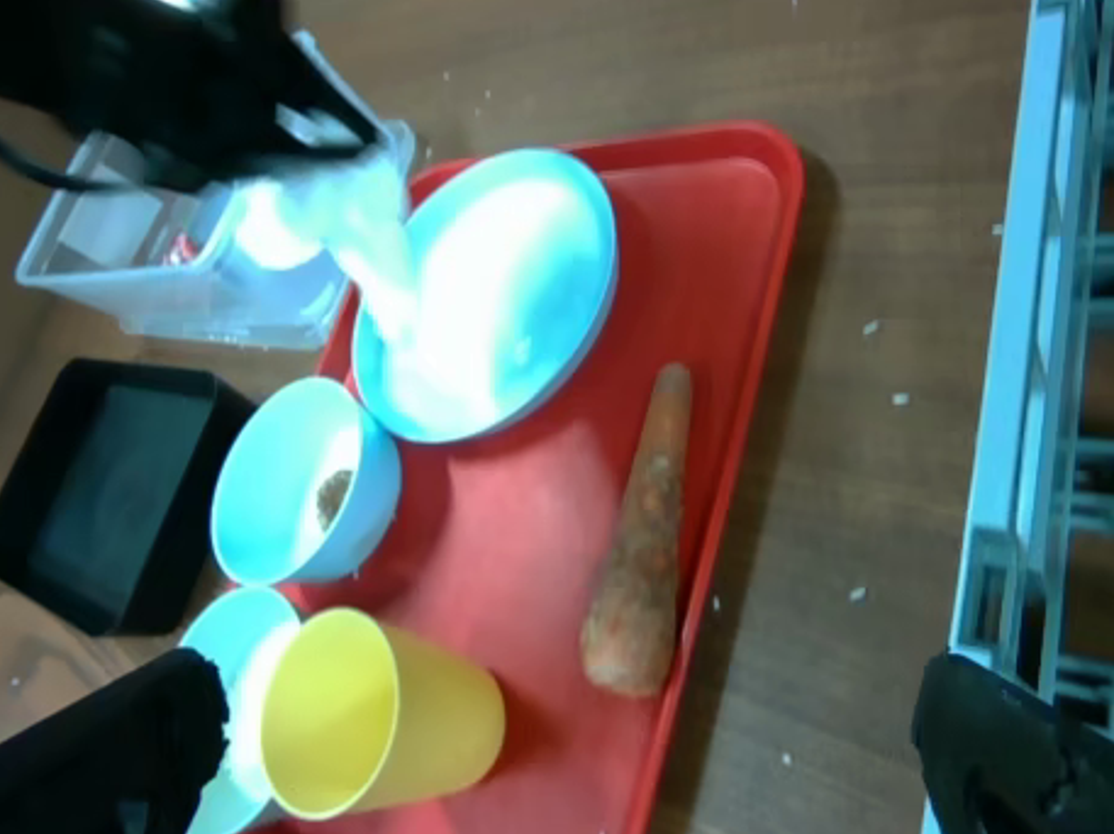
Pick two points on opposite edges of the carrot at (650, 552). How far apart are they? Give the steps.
Physical span ≈ 13.4 cm
Opposite edges: (616, 690), (691, 387)
Span in pixels = √((691 − 616)² + (690 − 387)²) = 312 px
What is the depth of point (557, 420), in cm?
40.4
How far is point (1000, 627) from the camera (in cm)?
20.0
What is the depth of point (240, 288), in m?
0.514
